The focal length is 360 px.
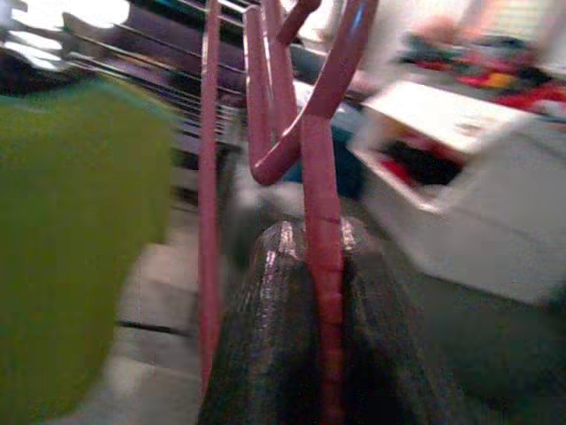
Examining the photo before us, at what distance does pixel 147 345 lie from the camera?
3.016 ft

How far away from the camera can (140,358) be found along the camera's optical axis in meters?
0.891

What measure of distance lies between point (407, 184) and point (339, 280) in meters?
0.720

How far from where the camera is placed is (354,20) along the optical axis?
2.86 inches

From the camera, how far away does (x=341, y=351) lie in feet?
0.212

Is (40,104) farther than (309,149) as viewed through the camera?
Yes

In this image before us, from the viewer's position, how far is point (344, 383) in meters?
0.063

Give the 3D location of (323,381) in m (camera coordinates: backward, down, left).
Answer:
(-0.064, 0.031, -0.007)

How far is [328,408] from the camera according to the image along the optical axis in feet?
0.214

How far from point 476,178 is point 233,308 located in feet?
1.849

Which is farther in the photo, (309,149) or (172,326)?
(172,326)

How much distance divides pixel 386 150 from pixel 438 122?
0.196 m

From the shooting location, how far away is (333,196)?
0.252ft

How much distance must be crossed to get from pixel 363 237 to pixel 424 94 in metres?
0.786

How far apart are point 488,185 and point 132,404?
86.6 cm

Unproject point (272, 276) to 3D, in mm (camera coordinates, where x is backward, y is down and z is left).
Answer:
(-64, 12, 2)

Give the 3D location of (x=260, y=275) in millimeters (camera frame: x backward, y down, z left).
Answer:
(-65, 12, 4)

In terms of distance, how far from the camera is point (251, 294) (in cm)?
6.2

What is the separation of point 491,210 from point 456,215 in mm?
51

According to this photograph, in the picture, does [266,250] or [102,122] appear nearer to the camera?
[266,250]

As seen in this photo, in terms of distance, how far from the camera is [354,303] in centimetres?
6.2

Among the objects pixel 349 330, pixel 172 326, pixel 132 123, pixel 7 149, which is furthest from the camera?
pixel 172 326

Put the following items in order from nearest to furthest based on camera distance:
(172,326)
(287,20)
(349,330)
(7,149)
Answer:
1. (349,330)
2. (287,20)
3. (7,149)
4. (172,326)
